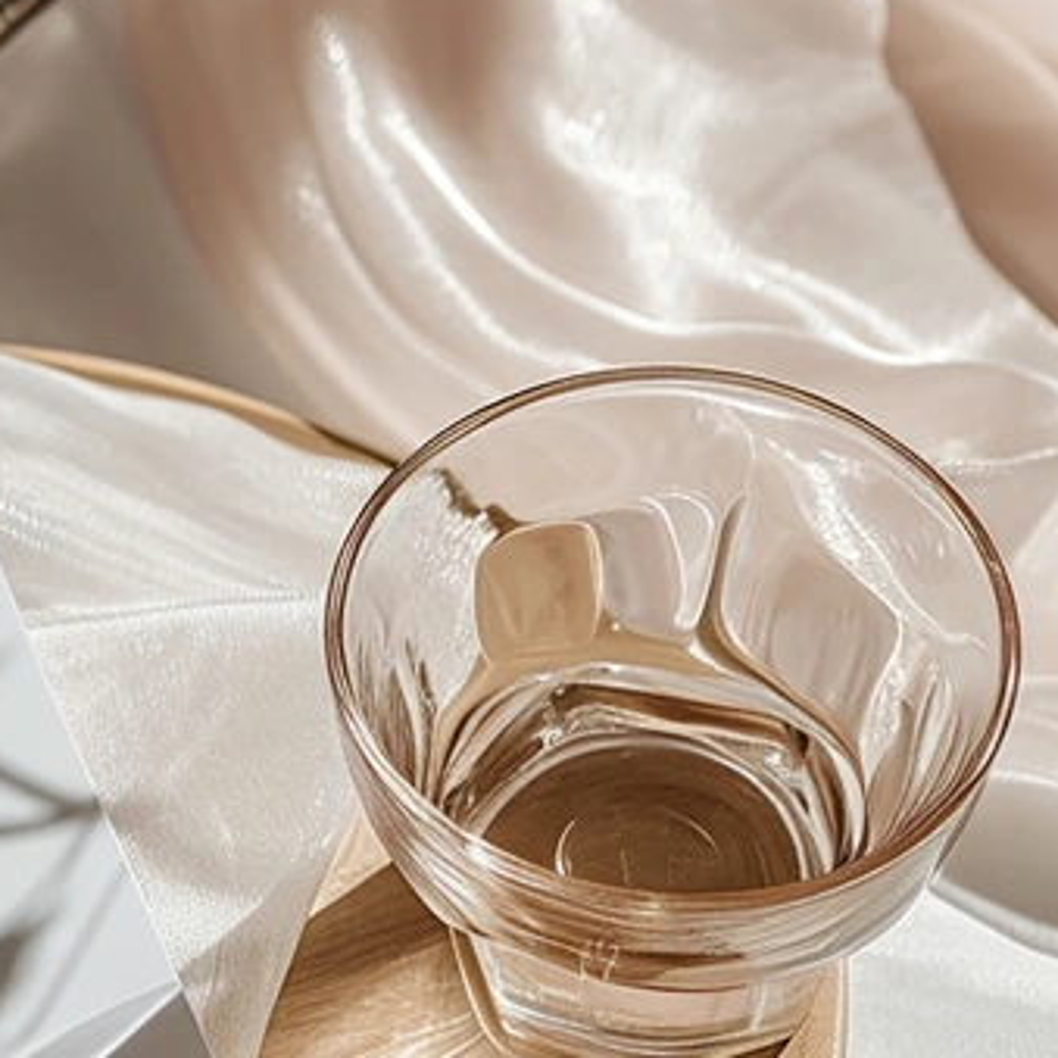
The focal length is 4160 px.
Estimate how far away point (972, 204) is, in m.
0.628
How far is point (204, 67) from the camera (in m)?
0.640
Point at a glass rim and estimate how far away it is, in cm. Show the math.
Location: (625, 897)
Edge pixels: (323, 656), (1018, 669)
Size in pixels = √((1018 − 323)² + (669 − 656)²) = 695 px
True size ≈ 8.3 cm
Distance = focal length × true size ÷ size in pixels = 4160 × 8.3 ÷ 695 = 49.7 cm
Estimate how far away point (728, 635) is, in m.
0.564
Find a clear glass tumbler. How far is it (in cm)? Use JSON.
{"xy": [663, 697], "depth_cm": 56.6}
